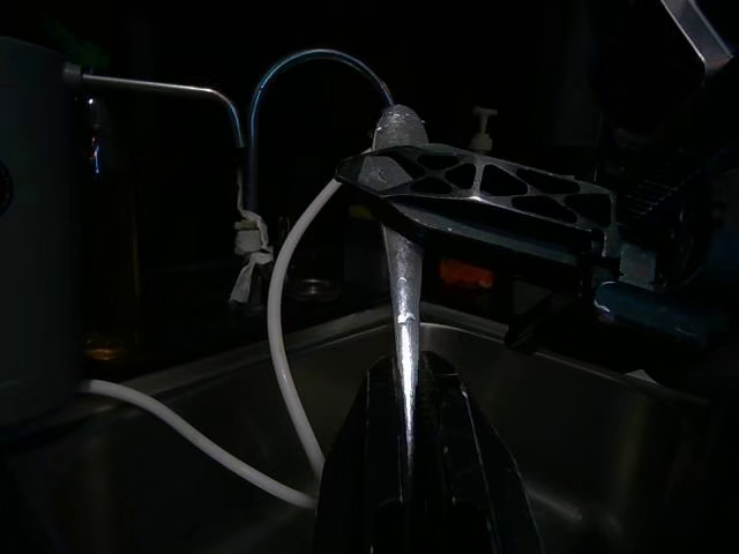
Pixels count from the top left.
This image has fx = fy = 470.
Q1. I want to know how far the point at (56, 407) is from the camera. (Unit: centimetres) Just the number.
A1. 35

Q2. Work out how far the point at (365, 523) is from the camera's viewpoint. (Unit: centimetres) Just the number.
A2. 6

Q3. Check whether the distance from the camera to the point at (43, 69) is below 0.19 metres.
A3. No

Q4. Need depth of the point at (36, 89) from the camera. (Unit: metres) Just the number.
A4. 0.28

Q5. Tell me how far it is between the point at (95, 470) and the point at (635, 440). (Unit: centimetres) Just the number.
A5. 51

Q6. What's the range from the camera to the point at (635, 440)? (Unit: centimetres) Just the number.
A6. 49

